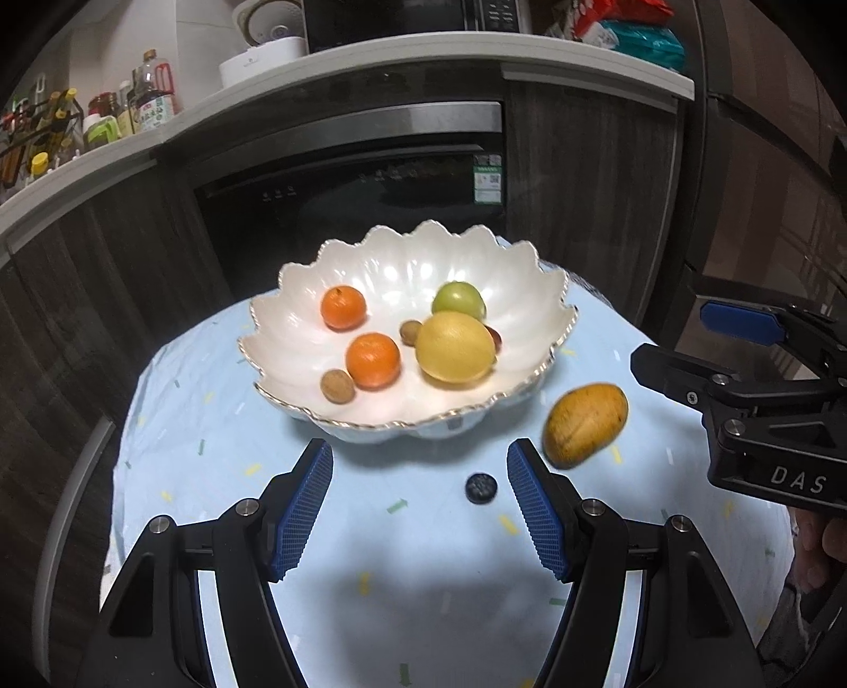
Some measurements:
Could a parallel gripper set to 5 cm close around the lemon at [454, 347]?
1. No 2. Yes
1
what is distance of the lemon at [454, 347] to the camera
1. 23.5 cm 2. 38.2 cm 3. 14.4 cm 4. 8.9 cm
1
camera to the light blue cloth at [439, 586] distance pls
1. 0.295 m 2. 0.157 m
2
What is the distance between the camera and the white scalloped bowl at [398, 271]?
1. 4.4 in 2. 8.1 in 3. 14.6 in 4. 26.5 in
3
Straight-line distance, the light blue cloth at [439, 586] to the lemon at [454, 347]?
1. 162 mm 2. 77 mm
1
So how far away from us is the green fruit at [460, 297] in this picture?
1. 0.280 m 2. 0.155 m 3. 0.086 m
1
